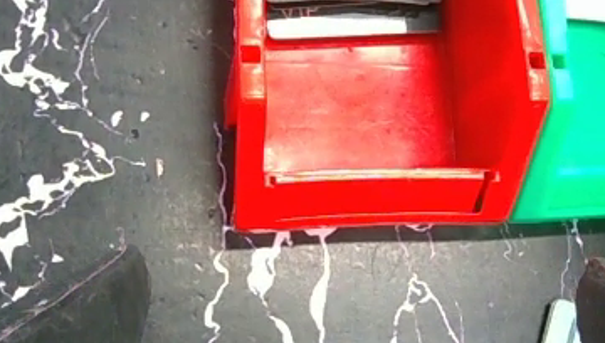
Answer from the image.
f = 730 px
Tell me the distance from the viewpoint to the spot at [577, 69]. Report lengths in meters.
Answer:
It's about 0.370 meters away.
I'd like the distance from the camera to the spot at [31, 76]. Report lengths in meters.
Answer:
It's 0.325 meters away.
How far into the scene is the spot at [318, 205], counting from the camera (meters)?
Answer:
It's 0.297 meters away.
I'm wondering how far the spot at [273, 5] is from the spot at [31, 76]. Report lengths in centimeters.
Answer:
~11.0 centimeters
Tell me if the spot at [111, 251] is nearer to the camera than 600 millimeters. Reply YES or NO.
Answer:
YES.
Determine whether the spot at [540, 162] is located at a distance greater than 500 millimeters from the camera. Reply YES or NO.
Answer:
NO.
